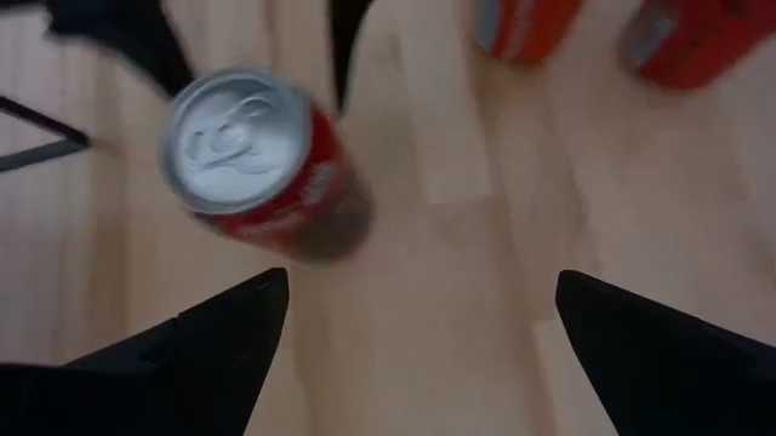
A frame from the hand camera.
- Measuring sideways from the red can at 688,36, which edge of the frame, right or left, could a ruler reach only in the longest distance?
- left
- To hold on to the placed can at 257,168 with a single half-width crop, which side should I cut away, right or left?
- right
- Suppose the red can at 688,36 and the placed can at 257,168 swapped spots. In the image, which side of the placed can at 257,168 would the red can at 688,36 then be on: right or left?
- left
- A rope from the camera is just long enough to reach the placed can at 257,168. Would it reach the red can at 688,36 too?
- no
